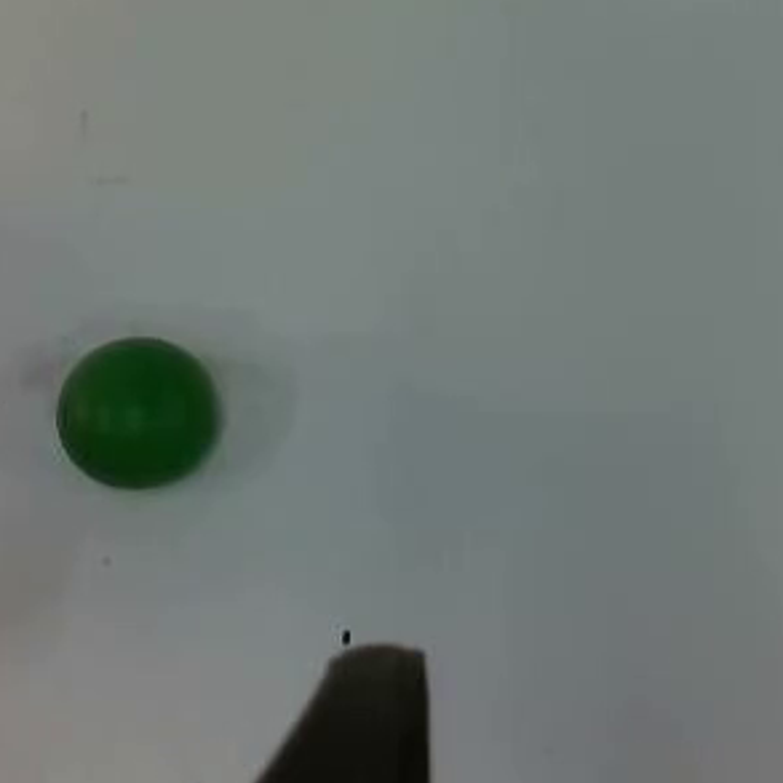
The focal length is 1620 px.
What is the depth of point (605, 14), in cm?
56.3
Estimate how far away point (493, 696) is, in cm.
44.3
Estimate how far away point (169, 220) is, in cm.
52.0
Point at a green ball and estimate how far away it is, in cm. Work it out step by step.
Pixel: (140, 404)
Edges: (57, 412), (220, 412)
Apparent span = 220 − 57 = 163 px
Actual span ≈ 4.4 cm
Distance = focal length × actual span / apparent span = 1620 × 4.4 / 163 = 43.7 cm
